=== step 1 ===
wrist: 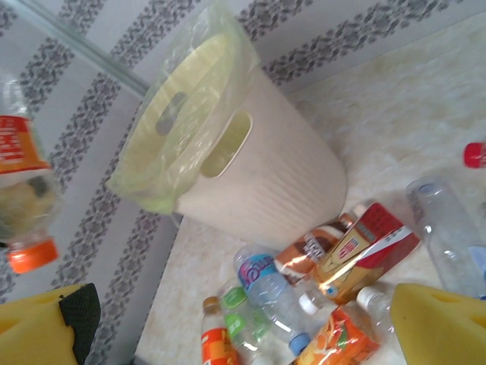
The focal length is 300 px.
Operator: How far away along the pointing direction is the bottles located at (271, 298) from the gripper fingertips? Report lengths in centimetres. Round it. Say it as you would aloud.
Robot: twenty-seven centimetres
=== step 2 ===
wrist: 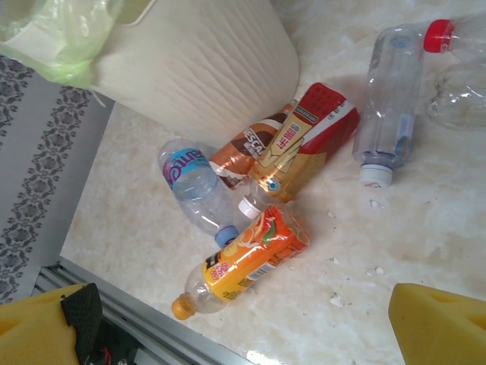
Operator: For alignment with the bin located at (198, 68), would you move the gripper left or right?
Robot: left
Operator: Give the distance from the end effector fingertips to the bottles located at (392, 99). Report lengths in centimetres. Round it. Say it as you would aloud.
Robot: thirty centimetres
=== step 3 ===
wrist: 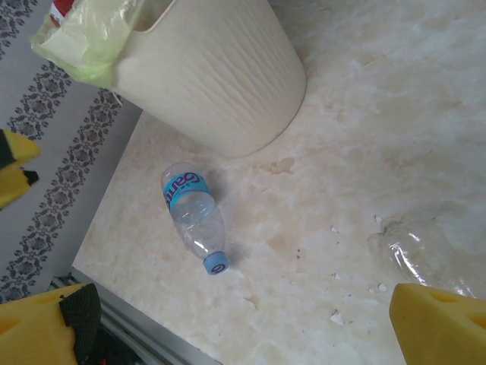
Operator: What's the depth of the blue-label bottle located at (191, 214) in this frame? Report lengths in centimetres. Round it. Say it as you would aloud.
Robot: forty-three centimetres
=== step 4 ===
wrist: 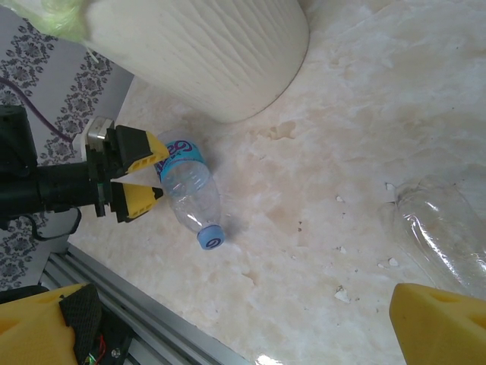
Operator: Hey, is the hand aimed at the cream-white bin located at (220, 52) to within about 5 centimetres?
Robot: no
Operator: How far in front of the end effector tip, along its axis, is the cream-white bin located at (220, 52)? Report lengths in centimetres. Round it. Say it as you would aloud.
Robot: thirty centimetres
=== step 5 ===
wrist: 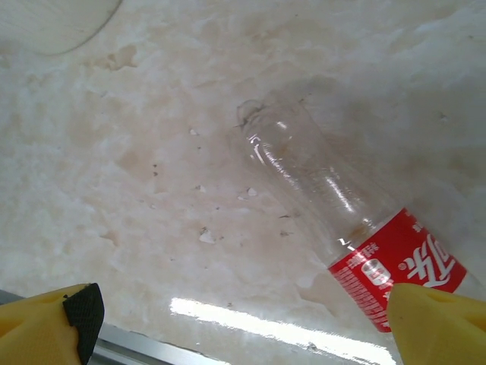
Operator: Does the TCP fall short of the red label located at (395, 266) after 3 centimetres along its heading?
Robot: yes
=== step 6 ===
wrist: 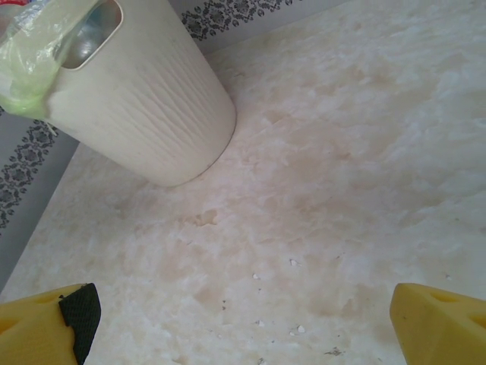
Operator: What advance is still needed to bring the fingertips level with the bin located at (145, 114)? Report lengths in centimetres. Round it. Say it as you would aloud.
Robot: thirty-one centimetres
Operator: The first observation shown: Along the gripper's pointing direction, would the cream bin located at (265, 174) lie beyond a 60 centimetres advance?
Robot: no
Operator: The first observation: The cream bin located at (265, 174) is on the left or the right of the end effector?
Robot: right
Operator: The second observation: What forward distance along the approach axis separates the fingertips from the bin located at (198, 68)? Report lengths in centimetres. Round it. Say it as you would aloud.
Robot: twenty-seven centimetres
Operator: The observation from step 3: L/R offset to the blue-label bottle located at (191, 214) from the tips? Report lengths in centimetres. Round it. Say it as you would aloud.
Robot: left by seven centimetres
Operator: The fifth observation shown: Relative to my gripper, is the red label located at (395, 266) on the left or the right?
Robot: right
